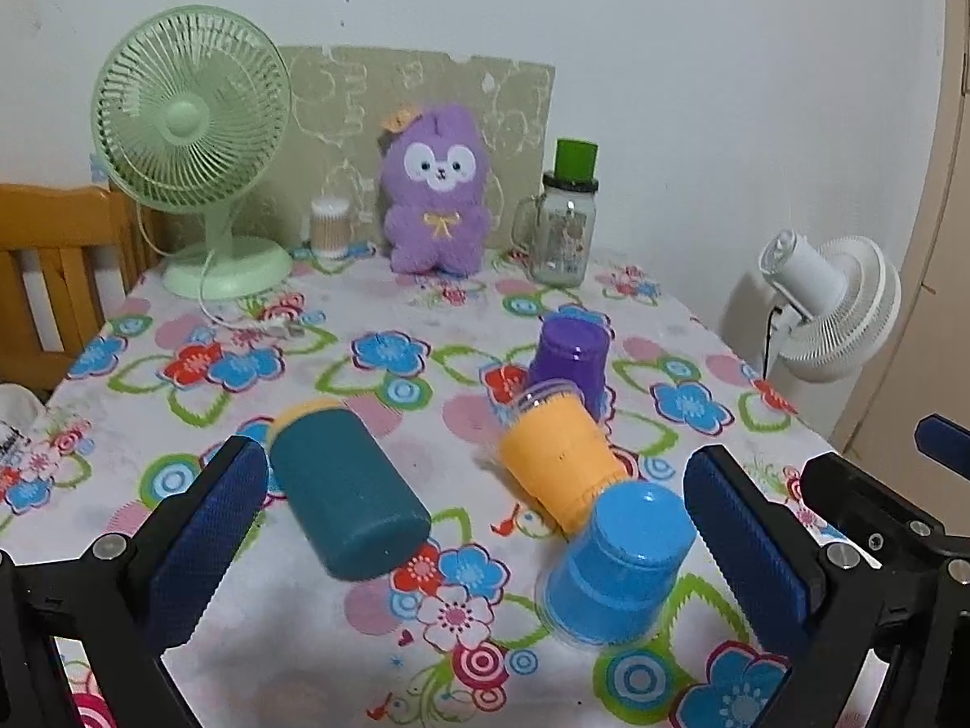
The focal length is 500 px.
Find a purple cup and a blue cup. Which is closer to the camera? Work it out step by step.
Purple cup: pixel (571, 360), depth ~ 35.6 cm
Blue cup: pixel (620, 564), depth ~ 19.5 cm
Depths: 19.5 < 35.6
Closer to the camera: blue cup
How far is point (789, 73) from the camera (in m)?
0.727
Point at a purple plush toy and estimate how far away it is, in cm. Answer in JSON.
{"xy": [436, 201], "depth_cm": 61.5}
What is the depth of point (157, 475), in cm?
28.8
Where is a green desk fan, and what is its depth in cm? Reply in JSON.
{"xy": [195, 152], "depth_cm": 42.5}
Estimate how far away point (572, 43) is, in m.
0.654
